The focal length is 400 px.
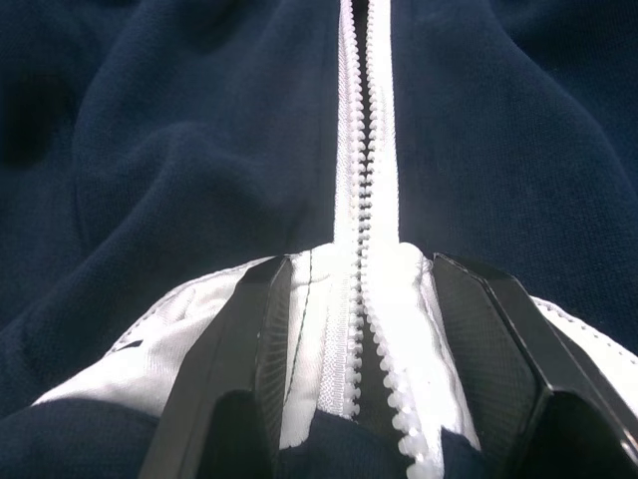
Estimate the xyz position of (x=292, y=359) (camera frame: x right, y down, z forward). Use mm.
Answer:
(-6, 27, 87)

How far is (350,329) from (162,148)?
0.232 feet

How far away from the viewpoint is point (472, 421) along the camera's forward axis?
73 millimetres

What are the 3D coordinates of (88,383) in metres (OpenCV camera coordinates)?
(-0.044, 0.027, 0.073)

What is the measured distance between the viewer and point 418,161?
0.393 ft

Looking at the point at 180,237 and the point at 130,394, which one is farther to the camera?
the point at 180,237

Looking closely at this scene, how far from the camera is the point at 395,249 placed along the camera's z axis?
0.344 feet

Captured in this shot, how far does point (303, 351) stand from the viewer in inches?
3.50

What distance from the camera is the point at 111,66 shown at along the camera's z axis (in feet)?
0.41

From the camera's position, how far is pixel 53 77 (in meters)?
0.13

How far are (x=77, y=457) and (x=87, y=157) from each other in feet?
0.28

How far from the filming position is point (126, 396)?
0.07 m

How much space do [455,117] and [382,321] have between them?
7.3cm

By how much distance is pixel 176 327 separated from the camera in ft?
0.28

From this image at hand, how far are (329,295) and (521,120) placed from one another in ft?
0.25

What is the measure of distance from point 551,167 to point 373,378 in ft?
0.25

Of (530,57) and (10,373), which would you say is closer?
(10,373)

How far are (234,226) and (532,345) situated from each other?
0.07m

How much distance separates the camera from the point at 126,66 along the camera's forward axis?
125 mm

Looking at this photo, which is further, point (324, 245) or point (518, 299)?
point (324, 245)

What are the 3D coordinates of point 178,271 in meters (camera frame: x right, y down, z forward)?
(-0.036, 0.008, 0.101)
